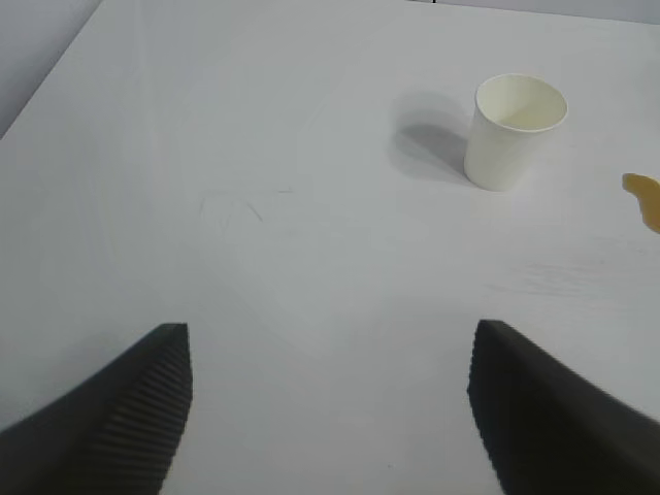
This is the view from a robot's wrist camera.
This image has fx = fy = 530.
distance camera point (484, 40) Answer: Roughly 608 mm.
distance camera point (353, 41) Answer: Roughly 601 mm.
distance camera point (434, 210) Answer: Roughly 462 mm.
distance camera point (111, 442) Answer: Roughly 83 mm.
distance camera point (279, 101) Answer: Roughly 540 mm.
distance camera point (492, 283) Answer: Roughly 421 mm.
